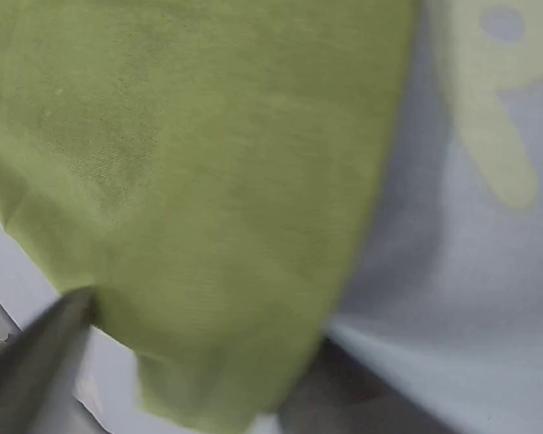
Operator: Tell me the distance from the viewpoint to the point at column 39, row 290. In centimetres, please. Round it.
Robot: 17 centimeters
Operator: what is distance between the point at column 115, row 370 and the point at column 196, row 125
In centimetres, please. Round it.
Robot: 12 centimeters
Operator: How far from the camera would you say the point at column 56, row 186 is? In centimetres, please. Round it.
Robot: 13 centimeters
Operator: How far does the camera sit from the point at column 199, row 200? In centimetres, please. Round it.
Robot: 10 centimeters
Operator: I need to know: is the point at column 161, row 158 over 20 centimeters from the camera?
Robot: no
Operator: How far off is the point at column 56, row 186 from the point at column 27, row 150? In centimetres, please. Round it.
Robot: 3 centimeters
